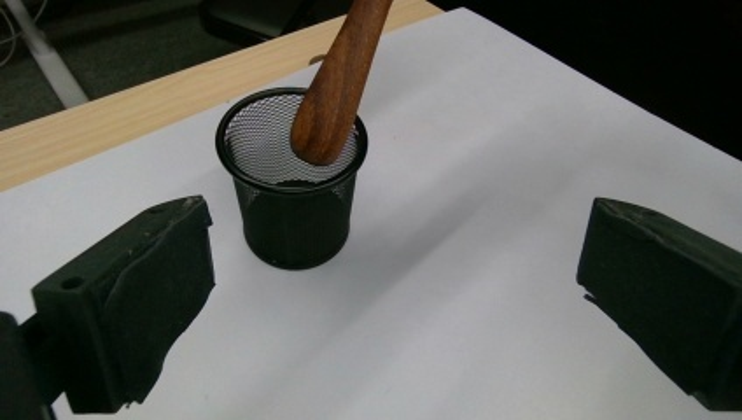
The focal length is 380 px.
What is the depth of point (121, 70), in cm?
135.2
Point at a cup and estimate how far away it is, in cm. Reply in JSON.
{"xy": [294, 195], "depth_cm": 20.9}
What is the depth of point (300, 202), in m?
0.220
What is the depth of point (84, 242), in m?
0.276
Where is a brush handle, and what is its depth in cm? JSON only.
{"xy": [328, 109], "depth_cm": 18.6}
